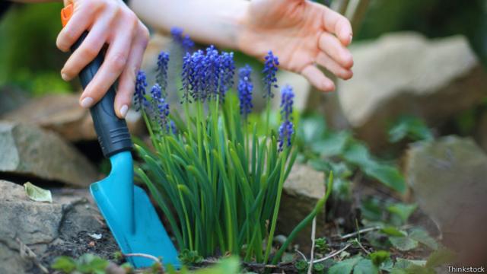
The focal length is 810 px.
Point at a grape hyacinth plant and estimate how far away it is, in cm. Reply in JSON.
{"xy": [216, 157], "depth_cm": 76.5}
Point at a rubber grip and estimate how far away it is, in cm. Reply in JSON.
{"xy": [104, 112], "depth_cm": 79.5}
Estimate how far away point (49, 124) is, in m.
1.086
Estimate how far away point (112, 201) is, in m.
0.781
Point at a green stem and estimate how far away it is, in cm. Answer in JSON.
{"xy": [275, 210], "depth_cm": 78.3}
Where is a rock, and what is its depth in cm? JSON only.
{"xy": [301, 202], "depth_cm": 90.6}
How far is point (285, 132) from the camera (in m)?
0.805
